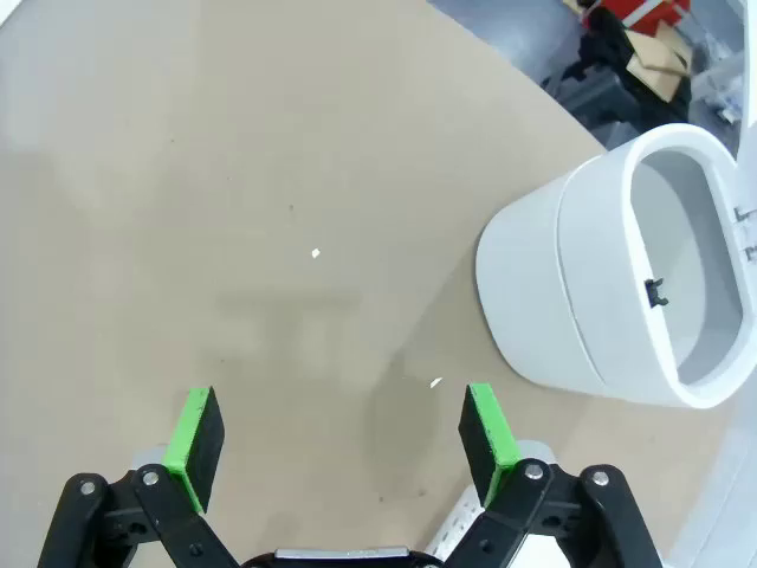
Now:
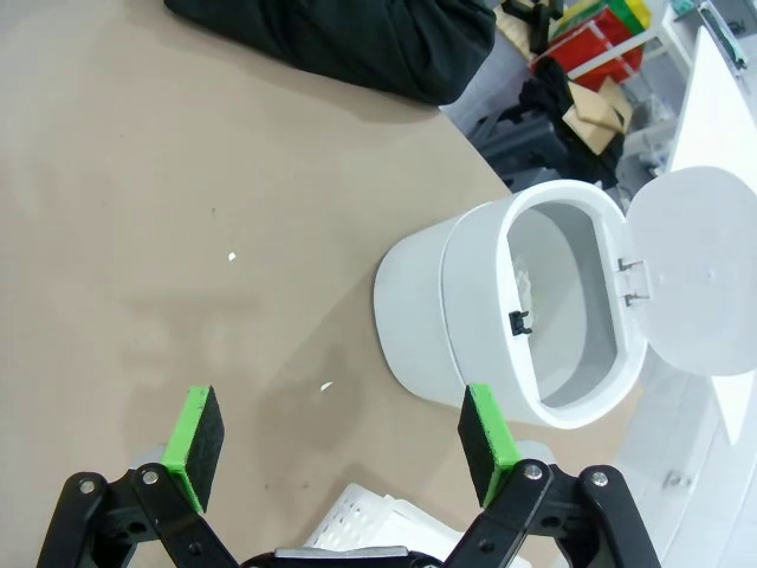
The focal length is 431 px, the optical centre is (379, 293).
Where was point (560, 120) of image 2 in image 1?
[624, 70]
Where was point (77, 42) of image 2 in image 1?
[110, 53]
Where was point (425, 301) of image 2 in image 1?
[540, 277]
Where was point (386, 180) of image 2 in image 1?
[472, 149]
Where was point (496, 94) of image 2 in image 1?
[554, 53]
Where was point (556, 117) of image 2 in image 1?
[620, 68]
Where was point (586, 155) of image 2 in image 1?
[655, 104]
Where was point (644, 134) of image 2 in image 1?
[708, 76]
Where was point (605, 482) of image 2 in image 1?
on the gripper
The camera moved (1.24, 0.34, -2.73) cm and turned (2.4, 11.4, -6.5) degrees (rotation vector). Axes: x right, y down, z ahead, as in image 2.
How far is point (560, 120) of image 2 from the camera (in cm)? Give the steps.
In image 1: (624, 70)
Lens distortion: too large to triangulate
Depth by eye ~ 111.0 cm
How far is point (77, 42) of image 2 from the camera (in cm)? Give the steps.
In image 1: (110, 53)
Lens distortion: too large to triangulate
Depth by eye ~ 22.1 cm
